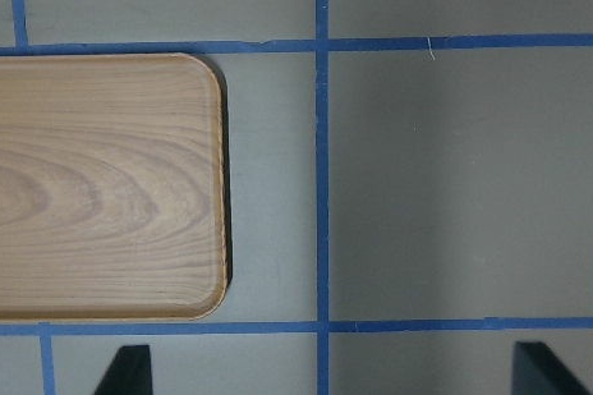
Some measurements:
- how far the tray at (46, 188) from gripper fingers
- 39.8 cm
